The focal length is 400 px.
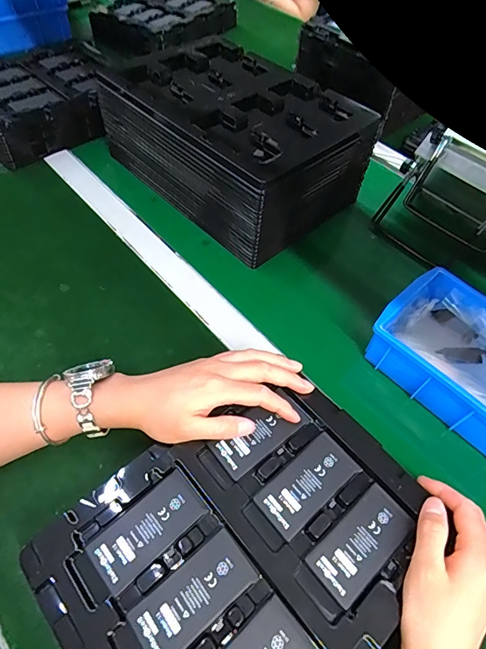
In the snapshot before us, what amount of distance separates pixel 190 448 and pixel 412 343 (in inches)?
10.72

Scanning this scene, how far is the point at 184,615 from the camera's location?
0.926ft

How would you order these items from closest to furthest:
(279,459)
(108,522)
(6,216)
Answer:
(108,522) < (279,459) < (6,216)

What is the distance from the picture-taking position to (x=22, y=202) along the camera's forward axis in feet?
1.879

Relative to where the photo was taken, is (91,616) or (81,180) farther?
(81,180)

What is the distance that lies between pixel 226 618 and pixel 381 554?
126 millimetres

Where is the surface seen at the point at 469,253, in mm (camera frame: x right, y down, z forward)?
(358, -113, 632)

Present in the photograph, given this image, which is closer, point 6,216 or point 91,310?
point 91,310

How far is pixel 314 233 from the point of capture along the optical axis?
0.595m

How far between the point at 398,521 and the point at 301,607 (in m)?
0.101

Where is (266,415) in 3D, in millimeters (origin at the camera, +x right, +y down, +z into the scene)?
(22, 85, 371)

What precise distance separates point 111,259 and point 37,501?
0.983 ft

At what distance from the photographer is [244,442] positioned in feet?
1.167

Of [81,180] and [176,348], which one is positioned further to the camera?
[81,180]

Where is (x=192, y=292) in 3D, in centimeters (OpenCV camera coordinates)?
(-6.3, -4.0, 49.8)

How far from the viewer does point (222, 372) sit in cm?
36.2

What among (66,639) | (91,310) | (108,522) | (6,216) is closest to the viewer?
(66,639)

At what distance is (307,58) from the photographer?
2.430 ft

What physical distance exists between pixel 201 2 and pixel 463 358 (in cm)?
98.6

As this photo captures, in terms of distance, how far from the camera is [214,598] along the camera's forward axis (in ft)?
0.951

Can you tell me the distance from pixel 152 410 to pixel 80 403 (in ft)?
0.212

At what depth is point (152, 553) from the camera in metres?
0.305

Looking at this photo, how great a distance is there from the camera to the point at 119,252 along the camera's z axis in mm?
534
